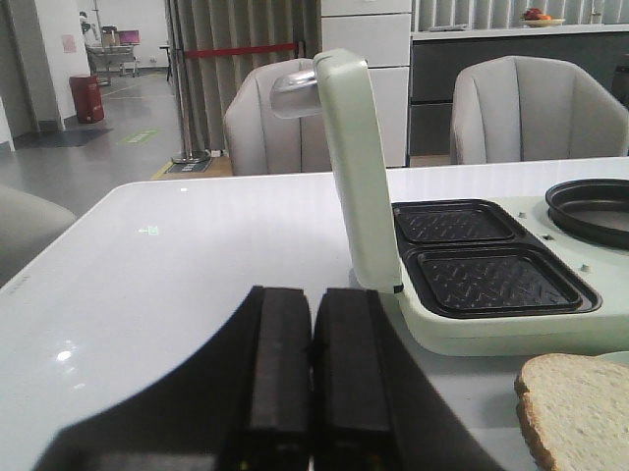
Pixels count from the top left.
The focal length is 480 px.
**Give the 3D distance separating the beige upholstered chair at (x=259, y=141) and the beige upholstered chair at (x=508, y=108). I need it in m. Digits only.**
0.767

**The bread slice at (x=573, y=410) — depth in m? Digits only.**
0.295

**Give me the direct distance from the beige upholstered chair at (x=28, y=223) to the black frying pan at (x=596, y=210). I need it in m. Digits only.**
0.741

